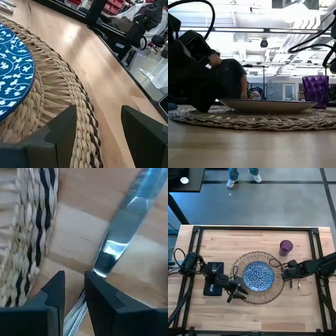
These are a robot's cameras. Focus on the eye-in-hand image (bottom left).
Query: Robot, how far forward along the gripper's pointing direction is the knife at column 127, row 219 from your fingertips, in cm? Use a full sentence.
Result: The forward offset of the knife at column 127, row 219 from the gripper's fingertips along the approach axis is 1 cm.
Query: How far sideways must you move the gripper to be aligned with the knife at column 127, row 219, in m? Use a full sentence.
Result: The side-to-side move that centers the gripper on the knife at column 127, row 219 is 0.03 m to the right.
